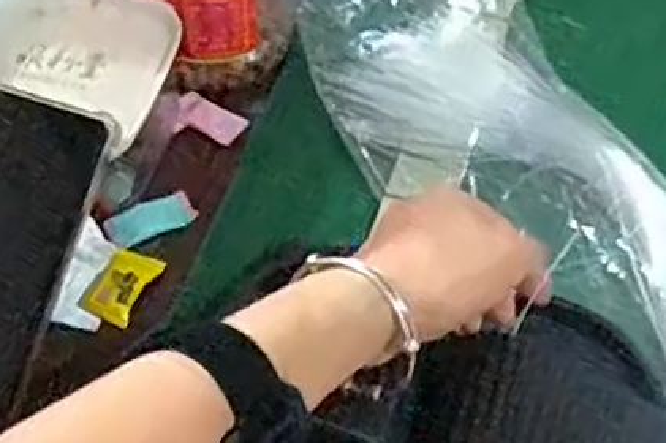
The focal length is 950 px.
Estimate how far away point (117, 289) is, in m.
0.47
